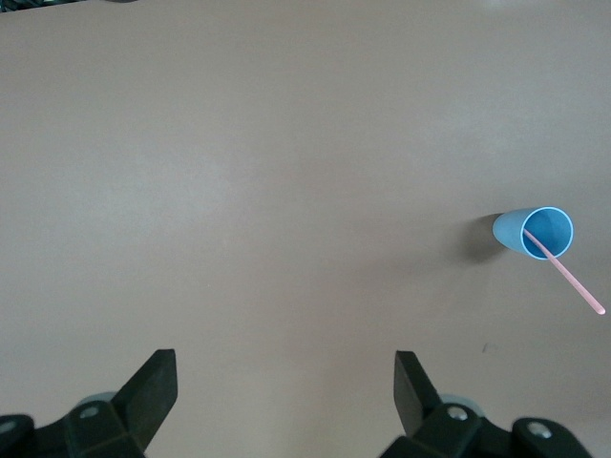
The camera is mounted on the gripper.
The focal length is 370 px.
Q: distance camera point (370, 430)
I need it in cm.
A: Around 66.7 centimetres
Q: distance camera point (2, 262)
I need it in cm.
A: Around 62.2 centimetres
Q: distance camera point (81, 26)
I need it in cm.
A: Around 58.9 centimetres
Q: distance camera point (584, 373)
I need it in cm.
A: Around 66.5 centimetres
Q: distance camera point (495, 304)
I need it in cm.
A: Around 64.9 centimetres
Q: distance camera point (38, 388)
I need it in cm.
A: Around 64.5 centimetres
